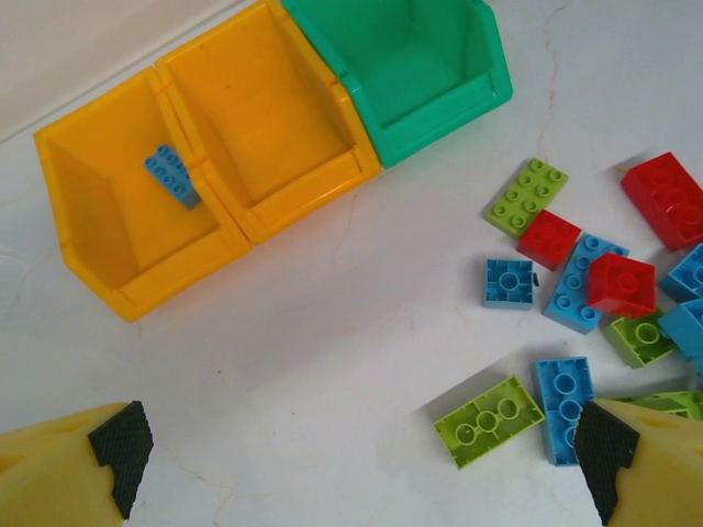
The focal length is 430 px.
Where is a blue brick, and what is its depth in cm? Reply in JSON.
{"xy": [562, 379], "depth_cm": 27.9}
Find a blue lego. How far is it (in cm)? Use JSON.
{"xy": [165, 165], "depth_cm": 39.7}
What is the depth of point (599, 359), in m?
0.292
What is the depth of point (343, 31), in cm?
41.5
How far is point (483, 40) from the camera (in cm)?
32.7
